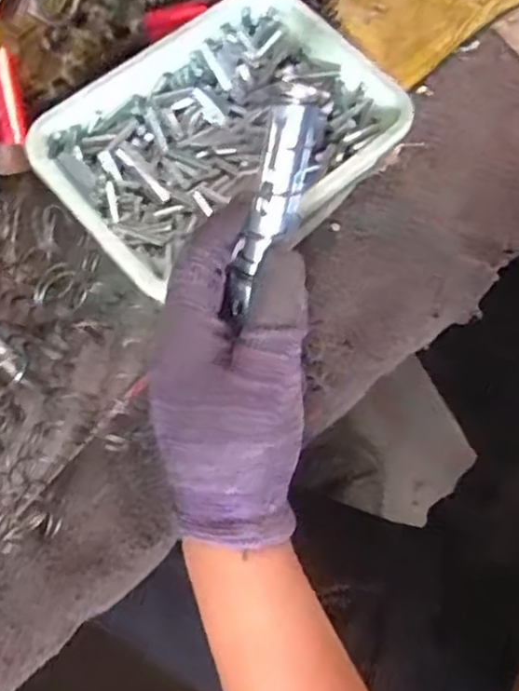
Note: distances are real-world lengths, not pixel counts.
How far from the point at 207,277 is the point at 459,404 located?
0.365 m

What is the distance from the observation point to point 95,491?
0.334 metres

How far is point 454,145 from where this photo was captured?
425 millimetres

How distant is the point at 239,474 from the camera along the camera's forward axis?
0.937 ft

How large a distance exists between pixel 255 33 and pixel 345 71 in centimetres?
5.9

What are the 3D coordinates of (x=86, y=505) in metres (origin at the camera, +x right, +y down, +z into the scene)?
(-0.083, 0.075, 0.331)

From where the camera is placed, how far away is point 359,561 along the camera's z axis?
19.88 inches

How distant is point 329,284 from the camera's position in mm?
384

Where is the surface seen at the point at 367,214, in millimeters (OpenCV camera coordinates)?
(60, -74, 400)

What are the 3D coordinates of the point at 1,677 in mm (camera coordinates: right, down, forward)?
(-114, 145, 305)

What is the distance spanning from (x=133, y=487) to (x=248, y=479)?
2.97 inches

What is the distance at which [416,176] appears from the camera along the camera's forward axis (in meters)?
0.411

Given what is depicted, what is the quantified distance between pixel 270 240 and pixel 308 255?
105mm

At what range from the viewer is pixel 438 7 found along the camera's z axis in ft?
1.487

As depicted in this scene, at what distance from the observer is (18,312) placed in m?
0.349

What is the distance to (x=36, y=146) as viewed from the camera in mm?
352

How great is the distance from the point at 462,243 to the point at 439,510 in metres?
0.254
